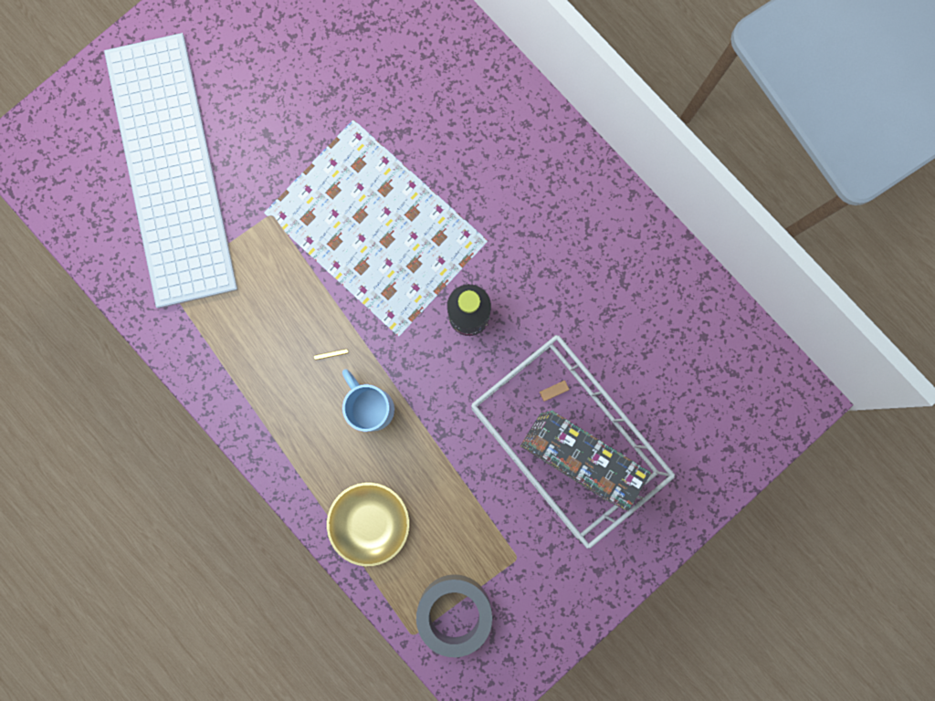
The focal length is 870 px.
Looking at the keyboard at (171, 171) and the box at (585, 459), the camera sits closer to the box.
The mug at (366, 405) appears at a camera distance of 1.37m.
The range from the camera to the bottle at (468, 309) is 1.23m.
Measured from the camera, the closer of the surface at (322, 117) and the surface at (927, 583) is the surface at (322, 117).
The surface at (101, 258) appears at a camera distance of 1.40m.
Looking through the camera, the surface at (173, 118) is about 1.40m away.
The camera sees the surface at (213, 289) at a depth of 1.38m.
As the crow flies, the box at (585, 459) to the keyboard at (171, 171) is 0.80m.
